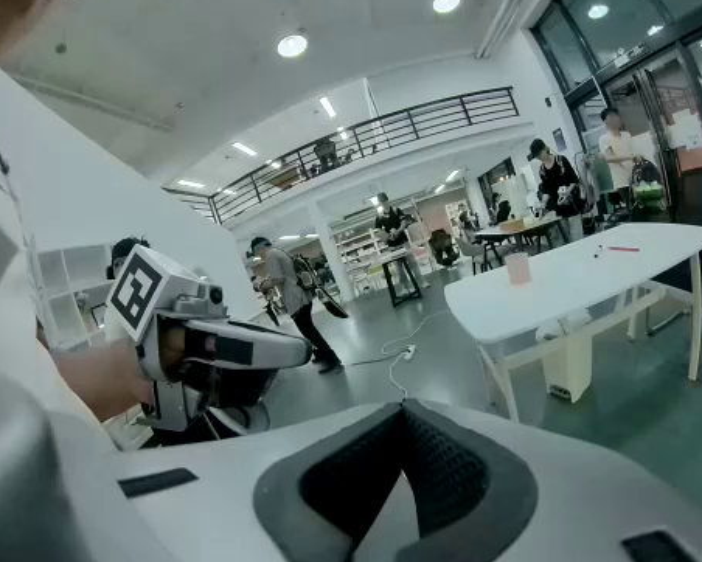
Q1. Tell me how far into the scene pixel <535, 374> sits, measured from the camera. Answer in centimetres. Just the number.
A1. 106.2

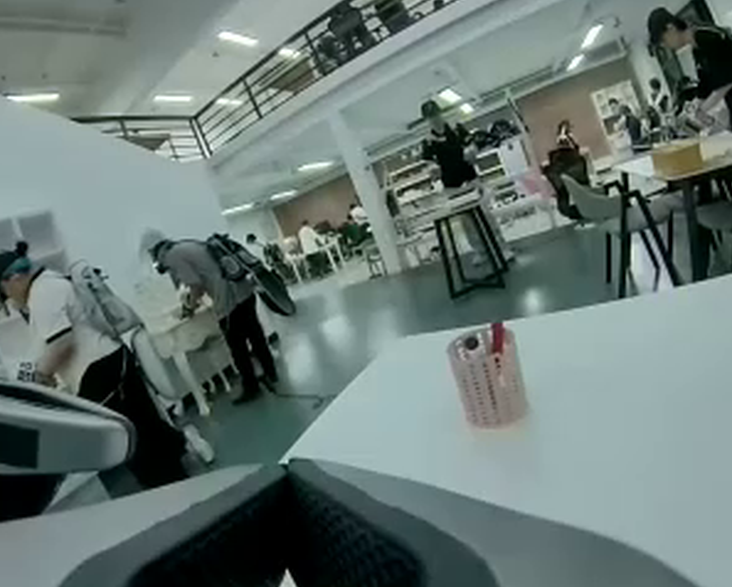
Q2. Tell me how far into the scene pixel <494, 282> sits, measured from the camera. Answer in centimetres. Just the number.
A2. 329.2

